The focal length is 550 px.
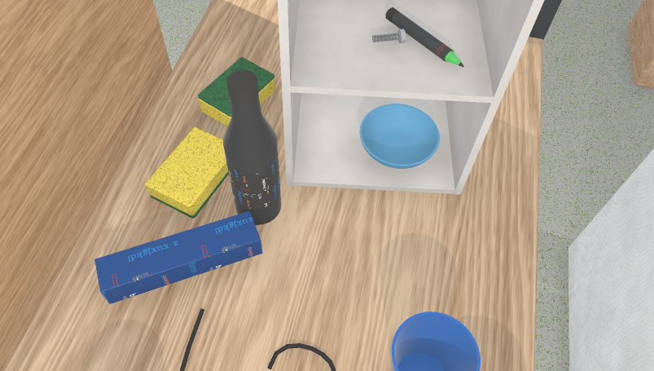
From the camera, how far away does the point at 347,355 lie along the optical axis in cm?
62.3

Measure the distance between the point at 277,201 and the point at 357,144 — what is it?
155 millimetres

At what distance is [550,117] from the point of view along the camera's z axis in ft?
5.546

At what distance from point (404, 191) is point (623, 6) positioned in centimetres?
171.9

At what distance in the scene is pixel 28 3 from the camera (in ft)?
2.436

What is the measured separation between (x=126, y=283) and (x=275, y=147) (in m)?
0.228

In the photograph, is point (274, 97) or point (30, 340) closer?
point (30, 340)

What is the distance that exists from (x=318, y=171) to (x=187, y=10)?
1.386m

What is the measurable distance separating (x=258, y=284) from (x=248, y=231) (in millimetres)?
66

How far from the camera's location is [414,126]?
0.786 m

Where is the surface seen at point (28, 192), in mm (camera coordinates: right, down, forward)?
(-450, 11, 828)

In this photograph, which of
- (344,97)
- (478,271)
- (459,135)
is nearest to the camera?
(478,271)

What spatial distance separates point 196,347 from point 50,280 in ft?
1.489

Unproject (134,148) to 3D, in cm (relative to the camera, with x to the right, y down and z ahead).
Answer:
(-27.1, -5.2, 77.4)

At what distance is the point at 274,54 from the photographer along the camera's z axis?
34.97 inches

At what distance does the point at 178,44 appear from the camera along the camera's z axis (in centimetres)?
181.6

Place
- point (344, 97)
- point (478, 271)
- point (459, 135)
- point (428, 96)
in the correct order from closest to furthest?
point (428, 96), point (478, 271), point (459, 135), point (344, 97)

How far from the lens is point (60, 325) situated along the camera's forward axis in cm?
63.1

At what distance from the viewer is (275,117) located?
32.04 inches

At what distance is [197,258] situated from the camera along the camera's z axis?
0.643 metres

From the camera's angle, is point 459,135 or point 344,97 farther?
point 344,97

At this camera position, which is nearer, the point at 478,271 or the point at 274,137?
the point at 274,137

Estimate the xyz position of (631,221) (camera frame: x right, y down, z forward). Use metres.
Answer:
(0.616, 0.072, 1.115)
